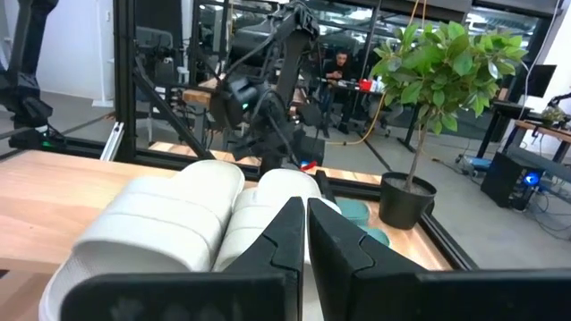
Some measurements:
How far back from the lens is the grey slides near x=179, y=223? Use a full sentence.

The range from the camera to the grey slides near x=179, y=223 is 21 cm.

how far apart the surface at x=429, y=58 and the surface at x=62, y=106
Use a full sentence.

The distance separating the surface at x=429, y=58 and the surface at x=62, y=106 is roughly 455 cm.

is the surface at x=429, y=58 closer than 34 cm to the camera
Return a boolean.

false

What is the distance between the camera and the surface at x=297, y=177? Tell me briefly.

The depth at the surface at x=297, y=177 is 38 cm.

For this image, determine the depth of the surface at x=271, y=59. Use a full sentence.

The camera sees the surface at x=271, y=59 at a depth of 47 cm.

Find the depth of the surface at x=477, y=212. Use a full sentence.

From where the picture was taken, the surface at x=477, y=212 is about 298 cm away.

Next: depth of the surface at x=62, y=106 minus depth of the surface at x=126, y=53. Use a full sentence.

The distance from the camera to the surface at x=62, y=106 minus the distance to the surface at x=126, y=53 comes out to 310 cm.

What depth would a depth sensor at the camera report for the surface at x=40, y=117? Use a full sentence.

From the viewpoint of this photo, the surface at x=40, y=117 is 73 cm away.

